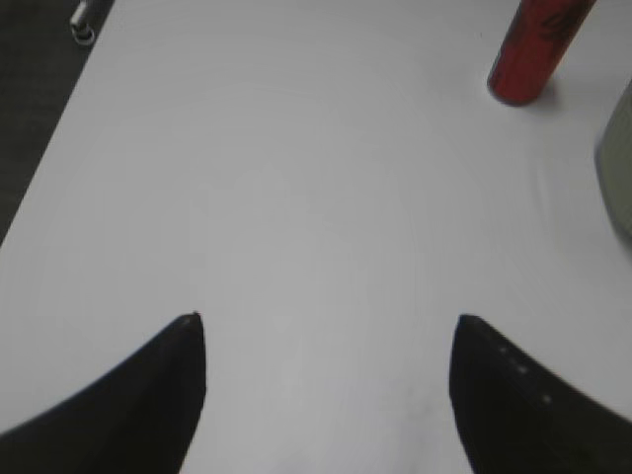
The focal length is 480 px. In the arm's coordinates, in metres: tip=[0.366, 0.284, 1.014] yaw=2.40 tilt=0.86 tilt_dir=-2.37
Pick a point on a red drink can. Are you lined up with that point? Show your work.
Red drink can: at (545, 25)
Spot straight below the gripper: (295, 443)
Offset right in the picture: about 0.203 m
Offset up in the picture: about 0.325 m
Picture right, in the arm's axes = (cos(yaw), sin(yaw)) = (cos(2.40), sin(2.40)) = (-0.737, 0.675)
Picture up, in the arm's axes = (-sin(yaw), cos(yaw)) = (-0.675, -0.737)
Move = offset right * picture right + offset up * picture up = 0.203 * (-0.737, 0.675) + 0.325 * (-0.675, -0.737) = (-0.369, -0.103) m
Goal = tip + move = (0.366, 0.284) + (-0.369, -0.103) = (-0.003, 0.181) m
Distance to move = sqrt((-0.369)^2 + (-0.103)^2) = 0.383 m
Lined up (within 0.02 m)? 0.383 >= 0.02, so no
